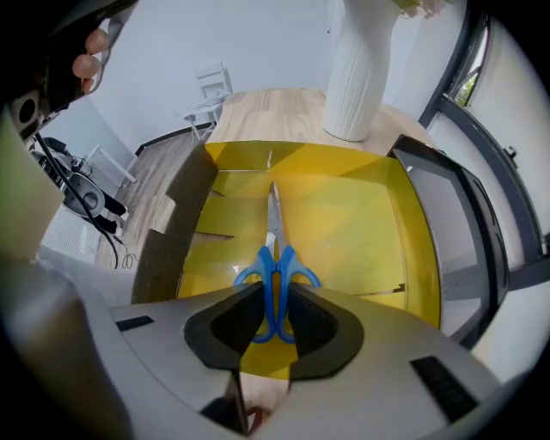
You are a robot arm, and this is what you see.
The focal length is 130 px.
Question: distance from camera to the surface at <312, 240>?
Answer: 5.0 inches, roughly.

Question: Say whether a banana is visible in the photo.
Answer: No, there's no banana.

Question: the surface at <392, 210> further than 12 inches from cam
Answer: No

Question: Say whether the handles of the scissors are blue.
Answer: Yes, the scissors have blue handles.

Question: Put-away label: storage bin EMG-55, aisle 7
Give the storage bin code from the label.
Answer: The storage bin code is EMG-55.

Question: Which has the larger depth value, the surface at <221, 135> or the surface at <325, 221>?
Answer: I think the surface at <221, 135>.

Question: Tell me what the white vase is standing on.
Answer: The white vase is standing on a light wooden tabletop.

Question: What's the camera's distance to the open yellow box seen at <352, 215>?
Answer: I'd estimate 5.3 inches.

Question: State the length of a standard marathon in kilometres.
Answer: About 42.2 kilometres

